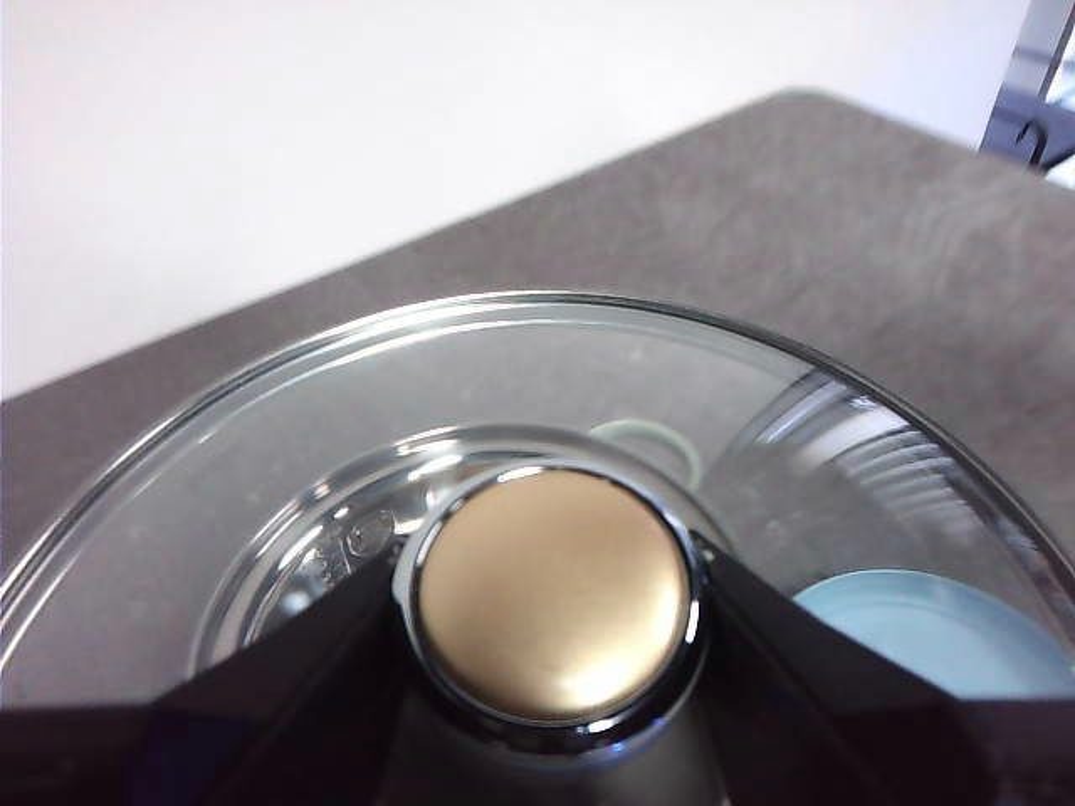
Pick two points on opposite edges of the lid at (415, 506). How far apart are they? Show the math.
True size ≈ 20.3 cm
Edges: (74, 506), (1020, 506)
Size in the image = 1020 - 74 = 946 px
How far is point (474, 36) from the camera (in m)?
0.724
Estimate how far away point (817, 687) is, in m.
0.084
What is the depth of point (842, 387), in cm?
18.5
